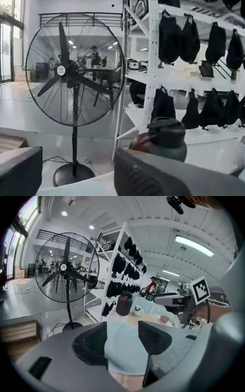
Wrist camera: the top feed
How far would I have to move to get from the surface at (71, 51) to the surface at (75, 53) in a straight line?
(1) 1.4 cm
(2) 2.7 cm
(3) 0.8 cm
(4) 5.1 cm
2
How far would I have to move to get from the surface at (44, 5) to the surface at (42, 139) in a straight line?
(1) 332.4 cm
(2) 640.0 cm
2
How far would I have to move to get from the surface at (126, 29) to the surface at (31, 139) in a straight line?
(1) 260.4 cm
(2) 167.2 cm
2
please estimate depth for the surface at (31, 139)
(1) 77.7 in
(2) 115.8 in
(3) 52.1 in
3
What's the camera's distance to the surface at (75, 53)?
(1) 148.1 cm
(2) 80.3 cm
2
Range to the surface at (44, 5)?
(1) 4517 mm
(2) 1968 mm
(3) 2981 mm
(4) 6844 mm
1
